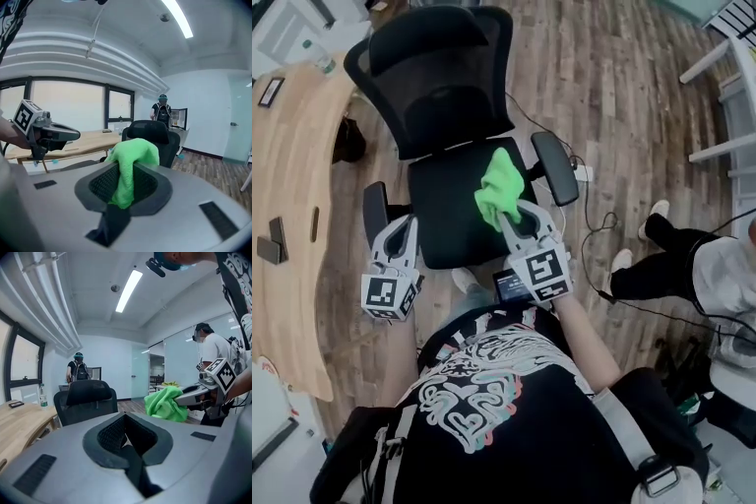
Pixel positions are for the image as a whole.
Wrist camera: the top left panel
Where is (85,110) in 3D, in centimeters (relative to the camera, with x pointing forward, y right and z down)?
(150.4, -92.2, -35.5)

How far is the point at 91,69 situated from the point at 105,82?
0.48 meters

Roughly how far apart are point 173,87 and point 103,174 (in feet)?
10.53

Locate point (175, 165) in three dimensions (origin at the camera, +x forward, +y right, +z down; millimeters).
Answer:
(1429, 1152, 933)

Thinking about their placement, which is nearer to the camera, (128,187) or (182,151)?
(128,187)

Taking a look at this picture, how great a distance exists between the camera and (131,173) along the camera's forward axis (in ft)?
0.31

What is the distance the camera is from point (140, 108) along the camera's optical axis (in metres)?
2.28

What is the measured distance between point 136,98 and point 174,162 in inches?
85.31

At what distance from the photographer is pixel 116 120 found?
2061 mm

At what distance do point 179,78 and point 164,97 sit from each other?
1640 millimetres

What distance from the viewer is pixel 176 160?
1608 millimetres

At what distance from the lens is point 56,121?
114.7 cm

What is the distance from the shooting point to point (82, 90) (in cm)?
138.2

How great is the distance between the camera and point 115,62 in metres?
1.14

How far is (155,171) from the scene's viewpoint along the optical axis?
0.226 feet

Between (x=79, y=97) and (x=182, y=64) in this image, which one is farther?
(x=182, y=64)

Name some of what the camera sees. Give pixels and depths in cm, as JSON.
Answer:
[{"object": "cloth", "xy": [133, 157], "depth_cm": 9.2}]

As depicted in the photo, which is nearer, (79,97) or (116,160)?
(116,160)
